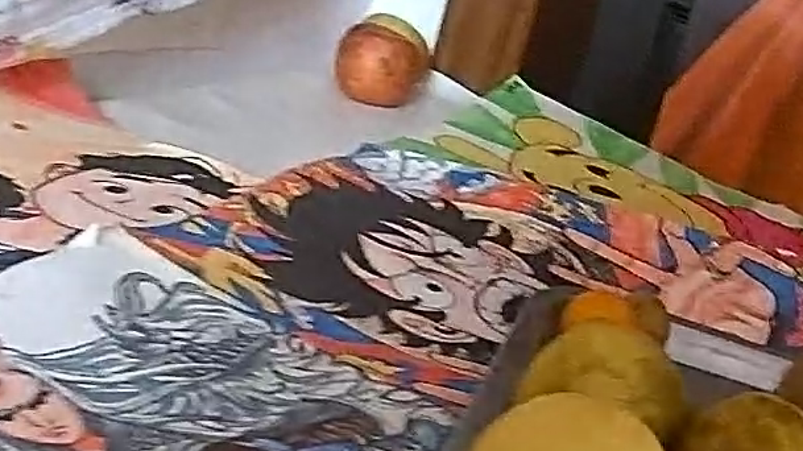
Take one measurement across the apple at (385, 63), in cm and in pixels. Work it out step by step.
Physical span ≈ 6.8 cm
Edges: (340, 41), (423, 82)
Span in pixels = √((423 − 340)² + (82 − 41)²) = 93 px
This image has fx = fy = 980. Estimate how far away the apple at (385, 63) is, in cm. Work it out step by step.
Depth = focal length × physical span / span in pixels = 980 × 6.8 / 93 = 71.7 cm
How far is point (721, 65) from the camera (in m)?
0.908
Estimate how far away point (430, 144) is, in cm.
65.6
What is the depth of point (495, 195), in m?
0.549
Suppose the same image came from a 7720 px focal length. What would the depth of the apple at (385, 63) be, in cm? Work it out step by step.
Depth = focal length × physical span / span in pixels = 7720 × 6.8 / 93 = 564.5 cm
